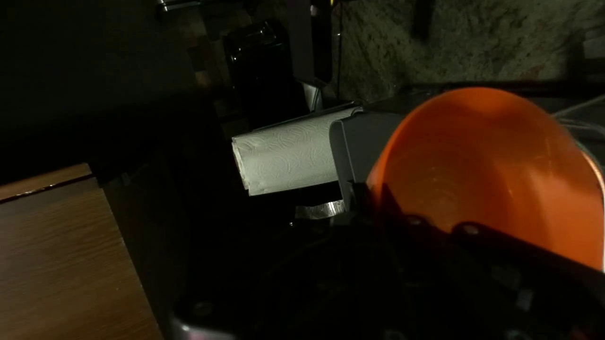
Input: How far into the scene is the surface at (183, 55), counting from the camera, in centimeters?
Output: 159.4 cm
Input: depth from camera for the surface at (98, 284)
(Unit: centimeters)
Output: 54.7 cm
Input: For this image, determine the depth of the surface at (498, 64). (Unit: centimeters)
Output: 39.6 cm
